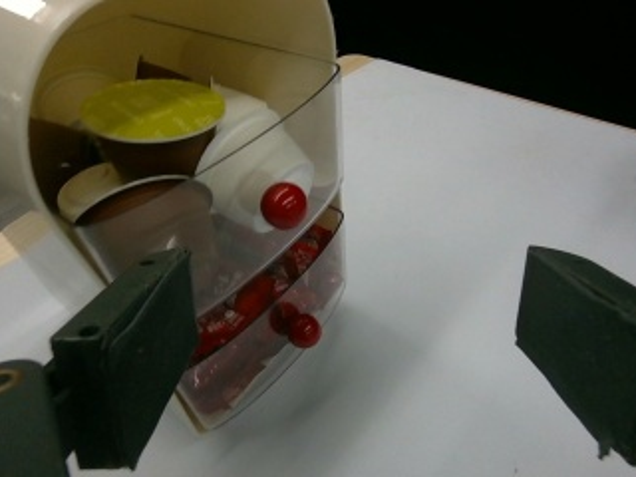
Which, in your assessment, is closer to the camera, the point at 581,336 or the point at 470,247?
the point at 581,336

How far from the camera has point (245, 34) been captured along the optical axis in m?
0.203

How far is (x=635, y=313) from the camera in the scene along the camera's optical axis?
0.067 metres

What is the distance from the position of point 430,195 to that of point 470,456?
21.3cm

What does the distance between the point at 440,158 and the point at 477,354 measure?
0.211 m

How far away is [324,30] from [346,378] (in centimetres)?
18.6

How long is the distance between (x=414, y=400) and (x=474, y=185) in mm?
210

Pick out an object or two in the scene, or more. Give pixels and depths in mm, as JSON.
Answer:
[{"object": "smaller red knob", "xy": [303, 330], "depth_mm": 212}, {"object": "yellow-green lid", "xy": [152, 110], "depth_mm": 166}]

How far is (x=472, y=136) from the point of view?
0.435m

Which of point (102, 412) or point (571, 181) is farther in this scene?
point (571, 181)

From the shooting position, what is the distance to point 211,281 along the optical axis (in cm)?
16.9

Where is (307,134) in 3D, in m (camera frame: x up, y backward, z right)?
(0.044, -0.183, -0.005)

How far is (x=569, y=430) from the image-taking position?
0.225 metres

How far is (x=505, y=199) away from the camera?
360 millimetres

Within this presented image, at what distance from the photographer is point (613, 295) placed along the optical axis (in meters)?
0.073

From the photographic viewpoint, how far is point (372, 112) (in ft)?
1.580

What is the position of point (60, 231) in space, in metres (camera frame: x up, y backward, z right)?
(0.002, -0.121, -0.072)
